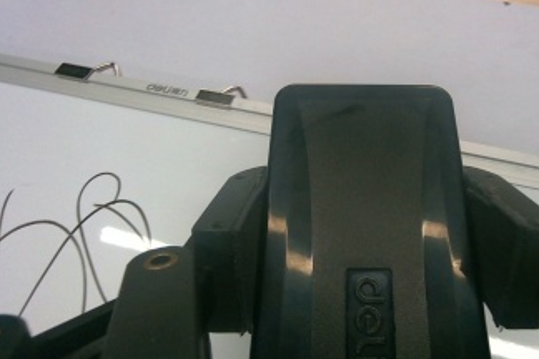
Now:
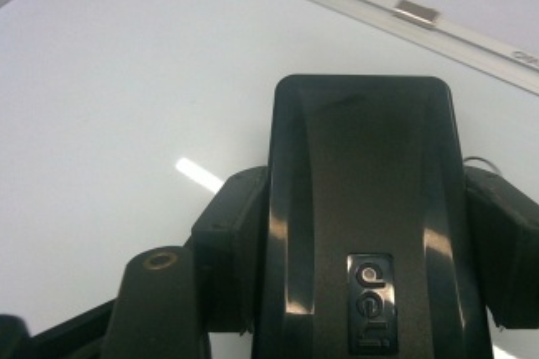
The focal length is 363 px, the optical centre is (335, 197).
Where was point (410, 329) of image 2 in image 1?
moved
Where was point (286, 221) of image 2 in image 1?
moved
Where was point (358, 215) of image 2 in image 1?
moved
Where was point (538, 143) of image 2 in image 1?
[163, 150]
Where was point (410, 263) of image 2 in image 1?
moved
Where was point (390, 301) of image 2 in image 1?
moved
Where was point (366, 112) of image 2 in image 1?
moved
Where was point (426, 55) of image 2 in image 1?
[86, 103]
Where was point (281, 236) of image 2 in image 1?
moved
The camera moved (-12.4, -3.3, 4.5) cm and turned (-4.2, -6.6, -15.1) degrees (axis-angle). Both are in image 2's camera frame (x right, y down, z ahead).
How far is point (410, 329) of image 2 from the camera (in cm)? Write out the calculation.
Match in image 1: it moved, so can't triangulate
Depth ≈ 7.0 cm
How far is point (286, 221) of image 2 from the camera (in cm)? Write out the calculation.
Match in image 1: it moved, so can't triangulate
Depth ≈ 8.1 cm
